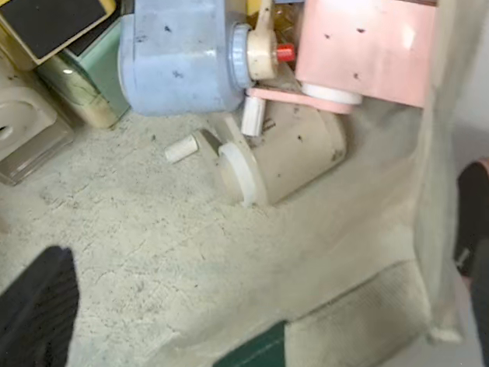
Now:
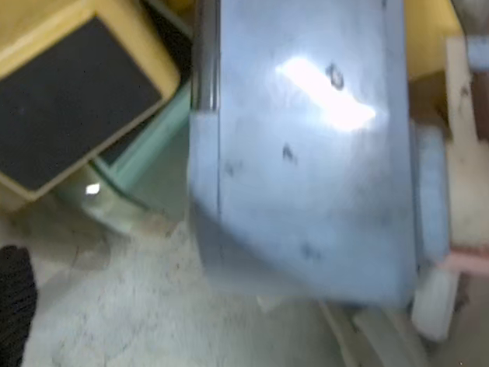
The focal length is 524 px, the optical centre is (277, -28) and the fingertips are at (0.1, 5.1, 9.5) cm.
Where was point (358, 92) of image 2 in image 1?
out of view
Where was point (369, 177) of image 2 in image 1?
[204, 35]
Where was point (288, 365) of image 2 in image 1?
[184, 190]
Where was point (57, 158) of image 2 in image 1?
[52, 40]
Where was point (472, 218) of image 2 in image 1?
[258, 58]
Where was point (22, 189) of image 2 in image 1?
[33, 56]
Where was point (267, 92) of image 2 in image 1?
[157, 1]
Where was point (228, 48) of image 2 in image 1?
out of view
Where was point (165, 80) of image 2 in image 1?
[108, 4]
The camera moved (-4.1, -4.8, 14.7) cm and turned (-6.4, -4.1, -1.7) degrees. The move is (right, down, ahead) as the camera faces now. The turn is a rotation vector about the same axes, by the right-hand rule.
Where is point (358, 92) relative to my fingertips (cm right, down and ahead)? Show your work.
Match in image 1: out of view, so can't triangulate
Estimated depth ≈ 13.3 cm
Right of the camera ≈ 2.1 cm
Down from the camera ≈ 2.8 cm
Offset = (right, down, depth) - fingertips = (2.1, 2.8, 13.3) - (0.1, 5.1, 9.5) = (2.0, -2.3, 3.8) cm
Would closing now pinch that exact spot? no
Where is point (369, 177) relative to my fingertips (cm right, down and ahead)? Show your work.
Match in image 1: (204, 35)
Lens distortion: small
Corrected for the turn = (204, 35) rotated by (6.4, 4.1, 1.7) degrees = (241, -26)
Parallax in y = -26 - 177 = -203 px
Pixels from centre = -26 - (-28) = 2 px
Depth = (focal length · move down - pixels from centre · move ahead) / parallax = (524 · (-4.8) - 2 · 14.7) / (-203) = (-2515.2 - 29.4) / (-203) = -2544.6 / (-203) = 12.5 cm
Right of the camera ≈ 2.2 cm
Down from the camera ≈ 4.6 cm
Offset = (right, down, depth) - fingertips = (2.2, 4.6, 12.5) - (0.1, 5.1, 9.5) = (2.1, -0.5, 3.0) cm
Would closing now pinch that exact spot? no
